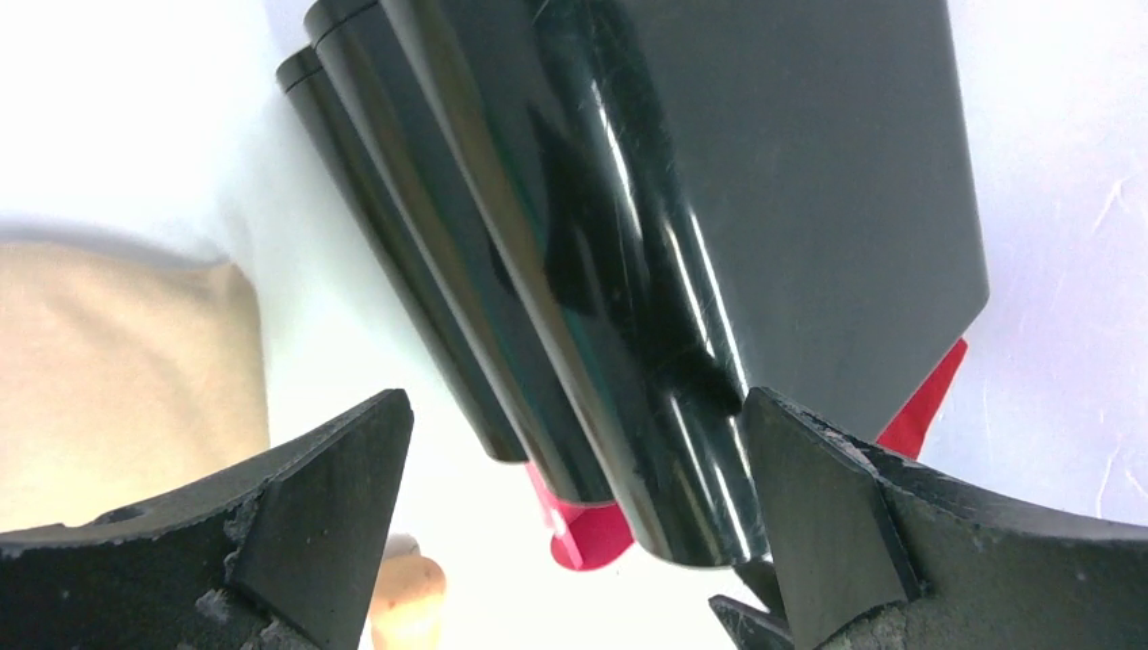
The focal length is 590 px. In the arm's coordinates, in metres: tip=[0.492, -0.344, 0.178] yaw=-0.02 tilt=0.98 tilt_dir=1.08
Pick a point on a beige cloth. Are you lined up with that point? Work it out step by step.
Beige cloth: at (133, 396)
Going straight down, the gripper lands at: (389, 353)
Offset right in the picture ≈ -0.098 m
Offset up in the picture ≈ -0.008 m
Picture right, in the arm's axes = (cos(yaw), sin(yaw)) = (cos(-0.02), sin(-0.02)) = (1.000, -0.020)
Picture up, in the arm's axes = (-sin(yaw), cos(yaw)) = (0.020, 1.000)
Move = offset right × picture right + offset up × picture up = -0.098 × (1.000, -0.020) + (-0.008) × (0.020, 1.000) = (-0.098, -0.006) m
Goal = tip + move = (0.492, -0.344) + (-0.098, -0.006) = (0.394, -0.350) m
Length of the move = √((-0.098)² + (-0.006)²) = 0.098 m
Lined up (within 0.02 m)? 0.098 ≥ 0.02, so no
